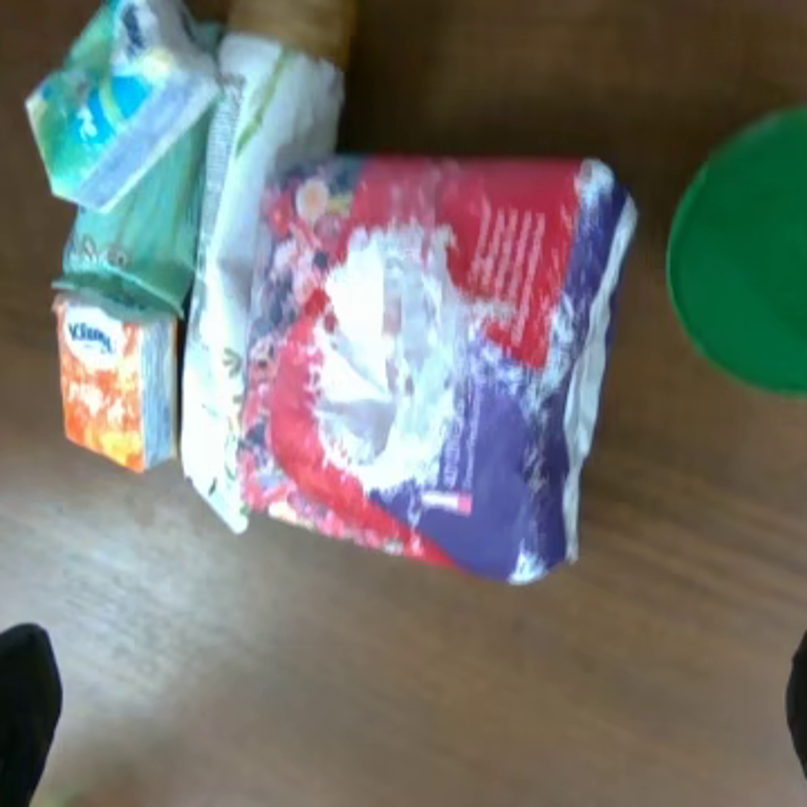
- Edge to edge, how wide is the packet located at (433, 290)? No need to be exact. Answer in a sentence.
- The true width of the packet located at (433, 290) is 5 inches.
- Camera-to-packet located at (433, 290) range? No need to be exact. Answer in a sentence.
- The distance between the lens and the packet located at (433, 290) is 9 inches.
